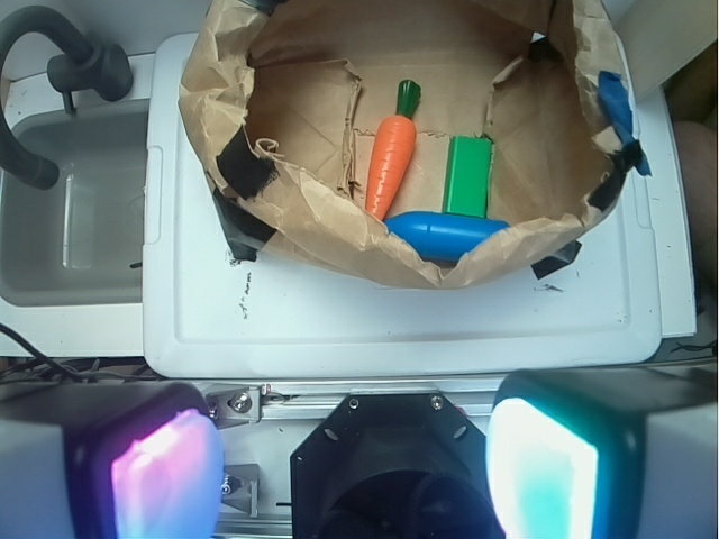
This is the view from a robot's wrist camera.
Question: The point at 521,186 vs the point at 296,248, which is nearer the lens?
Answer: The point at 296,248

Question: Estimate the distance that separates the point at 649,224 and the sink at pixel 67,225. Round it.
Answer: 22 in

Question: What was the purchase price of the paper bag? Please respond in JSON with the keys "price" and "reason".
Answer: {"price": null, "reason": "The purchase price of the paper bag cannot be determined from the photograph."}

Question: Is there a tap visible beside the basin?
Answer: Yes, a tap is visible beside the basin.

Question: which is nearer, the sink at pixel 67,225 or the carrot at pixel 391,165
Answer: The carrot

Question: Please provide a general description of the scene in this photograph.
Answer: An open brown paper bag, held with pieces of dark and blue tape, rests on a white plastic surface and contains several colourful objects. A grey basin with a dark tap is visible to the left. Parts of a gripper with glowing lights appear along the lower edge of the view.

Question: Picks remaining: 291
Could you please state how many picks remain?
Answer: There are 291 picks remaining.

